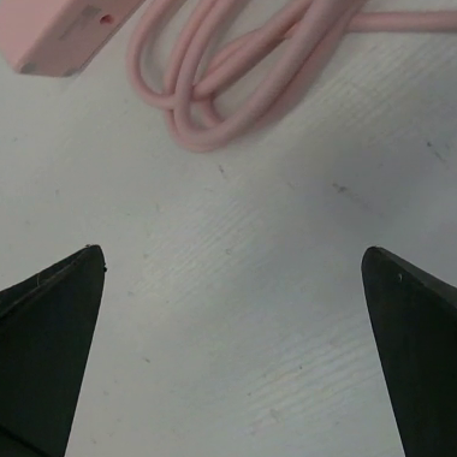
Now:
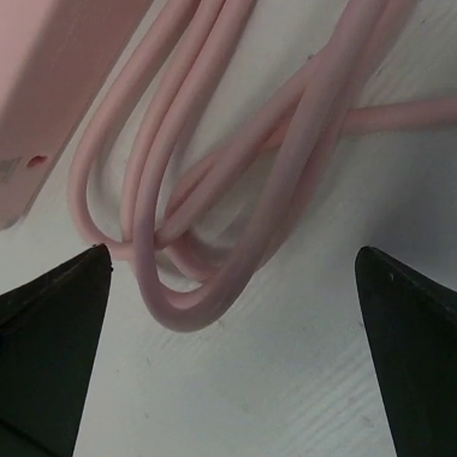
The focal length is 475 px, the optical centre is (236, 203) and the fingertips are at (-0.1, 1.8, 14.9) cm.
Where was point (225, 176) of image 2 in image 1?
[253, 51]
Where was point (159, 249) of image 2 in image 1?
[192, 102]
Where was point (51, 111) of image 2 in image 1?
out of view
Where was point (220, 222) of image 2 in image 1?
[240, 90]
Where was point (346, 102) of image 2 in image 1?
[351, 8]
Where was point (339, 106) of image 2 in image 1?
[343, 11]
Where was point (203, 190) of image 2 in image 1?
[231, 63]
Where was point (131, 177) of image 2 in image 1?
[180, 46]
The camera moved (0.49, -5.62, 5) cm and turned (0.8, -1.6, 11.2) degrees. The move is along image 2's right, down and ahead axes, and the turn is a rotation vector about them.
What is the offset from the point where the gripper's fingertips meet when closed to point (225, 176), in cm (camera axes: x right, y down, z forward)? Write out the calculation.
In image 1: (253, 51)
Lens distortion: small
Without the rotation = (253, 51) rotated by (-0.8, 1.6, -11.2) degrees = (237, 56)
Parallax in y = 56 − 176 = -120 px
Pixels from centre = 56 − 203 = -147 px
Depth = (focal length × move down − pixels from centre × move ahead) / parallax = (475 × (-5.62) − (-147) × 5) / (-120) = (-2669.5 − (-735)) / (-120) = -1934.5 / (-120) = 16.1 cm
Right of the camera = (x − centre x) × depth / focal length = (225 − 236) × 16.1 / 475 = -0.4 cm
Down from the camera = (y − centre y) × depth / focal length = (176 − 203) × 16.1 / 475 = -0.9 cm
From the fingertips = (right, down, depth) − fingertips = (-0.4, -0.9, 16.1) − (-0.1, 1.8, 14.9) = (-0.3, -2.7, 1.2) cm
Between the fingers? no
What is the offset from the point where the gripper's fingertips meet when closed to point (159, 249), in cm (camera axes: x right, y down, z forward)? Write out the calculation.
In image 1: (192, 102)
Lens distortion: small
Without the rotation = (192, 102) rotated by (-0.8, 1.6, -11.2) degrees = (187, 118)
Parallax in y = 118 − 249 = -131 px
Pixels from centre = 118 − 203 = -85 px
Depth = (focal length × move down − pixels from centre × move ahead) / parallax = (475 × (-5.62) − (-85) × 5) / (-131) = (-2669.5 − (-425)) / (-131) = -2244.5 / (-131) = 17.1 cm
Right of the camera = (x − centre x) × depth / focal length = (159 − 236) × 17.1 / 475 = -2.8 cm
Down from the camera = (y − centre y) × depth / focal length = (249 − 203) × 17.1 / 475 = 1.7 cm
From the fingertips = (right, down, depth) − fingertips = (-2.8, 1.7, 17.1) − (-0.1, 1.8, 14.9) = (-2.7, -0.1, 2.2) cm
Between the fingers? maybe
